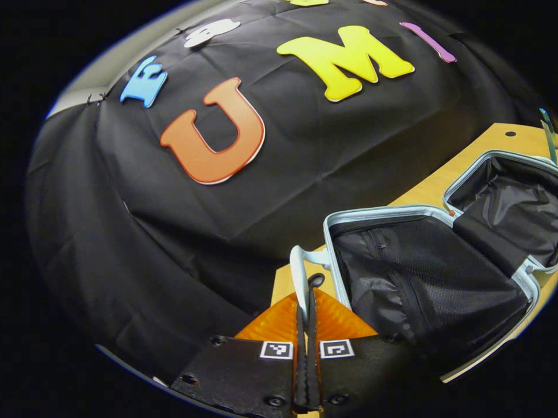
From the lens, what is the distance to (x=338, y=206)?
45.1 centimetres

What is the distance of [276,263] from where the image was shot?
0.531m

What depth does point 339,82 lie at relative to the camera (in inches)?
13.44

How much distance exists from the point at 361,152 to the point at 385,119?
124 mm

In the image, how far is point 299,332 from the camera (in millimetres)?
76

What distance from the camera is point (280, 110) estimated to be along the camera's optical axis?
1.293 ft

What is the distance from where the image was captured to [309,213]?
0.466 meters

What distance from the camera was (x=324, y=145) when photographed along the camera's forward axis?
1.334 ft

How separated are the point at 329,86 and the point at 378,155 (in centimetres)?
23.9

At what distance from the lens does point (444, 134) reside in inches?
13.03

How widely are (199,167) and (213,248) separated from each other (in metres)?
0.269

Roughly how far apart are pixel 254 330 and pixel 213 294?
0.523 m

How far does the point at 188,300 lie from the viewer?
1.473ft

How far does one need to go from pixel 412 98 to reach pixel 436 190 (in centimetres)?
30.6

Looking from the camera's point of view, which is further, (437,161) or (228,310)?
(228,310)

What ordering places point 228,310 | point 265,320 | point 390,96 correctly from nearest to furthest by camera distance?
point 265,320
point 390,96
point 228,310

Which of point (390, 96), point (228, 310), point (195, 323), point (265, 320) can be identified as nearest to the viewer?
point (265, 320)

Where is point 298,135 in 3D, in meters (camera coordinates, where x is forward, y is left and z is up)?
(0.408, -0.041, 0.200)

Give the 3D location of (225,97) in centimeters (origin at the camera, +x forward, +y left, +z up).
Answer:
(40.1, 15.9, 34.0)

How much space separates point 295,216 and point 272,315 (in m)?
0.384

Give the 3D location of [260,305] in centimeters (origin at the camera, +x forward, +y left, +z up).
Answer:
(58.2, 8.2, -39.3)

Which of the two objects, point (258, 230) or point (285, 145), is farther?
point (258, 230)
